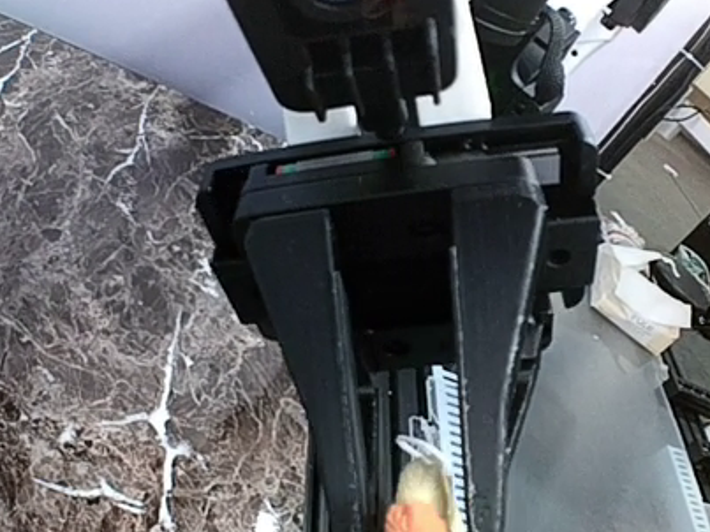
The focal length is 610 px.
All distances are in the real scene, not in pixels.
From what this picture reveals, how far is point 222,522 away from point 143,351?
13.7cm

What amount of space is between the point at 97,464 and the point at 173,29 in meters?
0.546

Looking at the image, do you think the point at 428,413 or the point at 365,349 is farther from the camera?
the point at 428,413

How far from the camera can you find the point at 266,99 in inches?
29.72

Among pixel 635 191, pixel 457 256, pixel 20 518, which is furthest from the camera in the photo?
pixel 635 191

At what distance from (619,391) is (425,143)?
0.676 m

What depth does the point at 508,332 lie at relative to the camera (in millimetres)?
118

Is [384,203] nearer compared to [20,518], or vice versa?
[384,203]

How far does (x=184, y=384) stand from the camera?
1.384ft

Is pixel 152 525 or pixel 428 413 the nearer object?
pixel 152 525

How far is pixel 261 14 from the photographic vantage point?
3.83 inches

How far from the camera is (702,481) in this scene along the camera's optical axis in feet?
2.192

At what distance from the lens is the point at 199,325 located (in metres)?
0.469

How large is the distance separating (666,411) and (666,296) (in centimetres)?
17.1

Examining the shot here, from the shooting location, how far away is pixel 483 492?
108mm

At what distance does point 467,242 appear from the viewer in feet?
0.420

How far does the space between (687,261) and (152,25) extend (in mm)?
3435

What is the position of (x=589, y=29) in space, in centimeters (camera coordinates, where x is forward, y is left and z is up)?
(41.8, -17.8, 18.5)

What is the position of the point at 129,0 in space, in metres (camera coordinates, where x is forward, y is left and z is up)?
(0.668, 0.283, 0.327)

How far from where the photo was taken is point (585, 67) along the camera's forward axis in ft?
2.314

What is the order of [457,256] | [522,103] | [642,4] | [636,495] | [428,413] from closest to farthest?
[457,256] < [522,103] < [642,4] < [428,413] < [636,495]

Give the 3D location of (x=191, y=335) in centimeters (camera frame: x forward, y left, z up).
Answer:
(45.6, 12.7, -5.3)

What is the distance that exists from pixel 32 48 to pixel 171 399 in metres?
0.455
